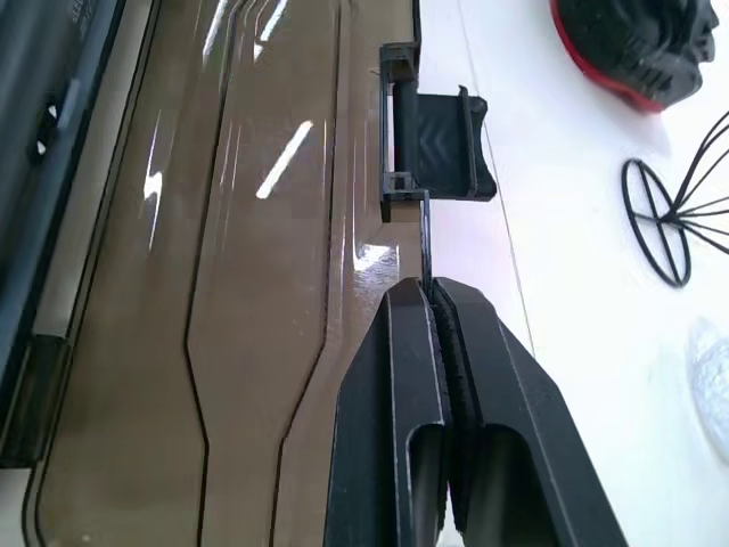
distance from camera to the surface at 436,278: 9.8 cm
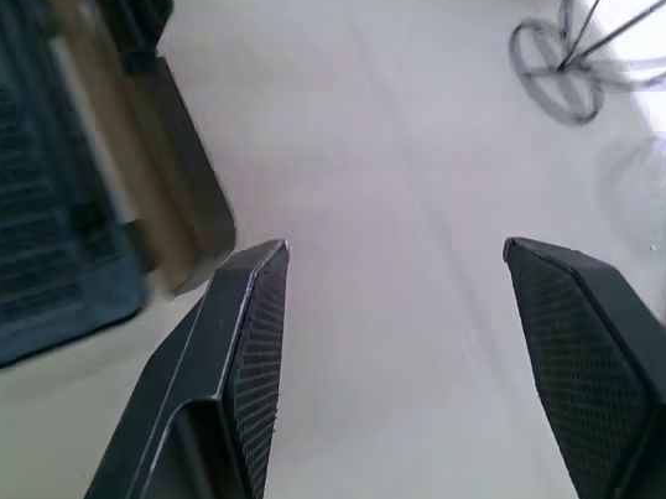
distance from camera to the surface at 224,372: 6.2 cm
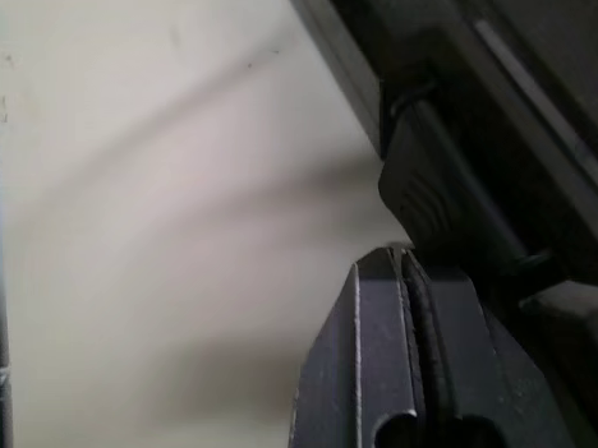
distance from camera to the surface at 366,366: 6.2 cm
